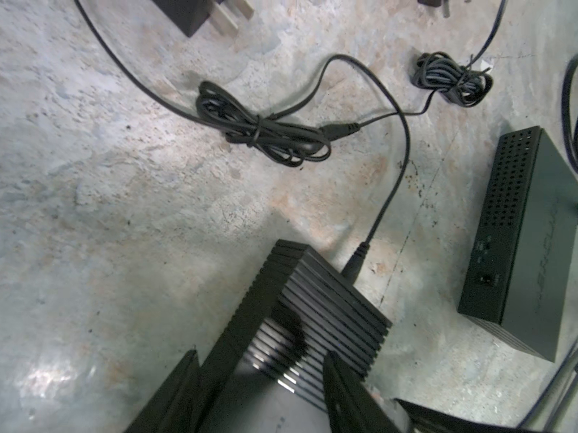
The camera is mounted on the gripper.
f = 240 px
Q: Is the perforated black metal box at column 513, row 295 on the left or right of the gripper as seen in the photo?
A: Right for the perforated black metal box at column 513, row 295.
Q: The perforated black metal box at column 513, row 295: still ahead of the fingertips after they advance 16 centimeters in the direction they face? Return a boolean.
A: false
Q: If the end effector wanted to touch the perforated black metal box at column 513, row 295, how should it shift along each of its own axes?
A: Move the gripper 18.6 centimeters right, 3.6 centimeters down and 7.3 centimeters forward.
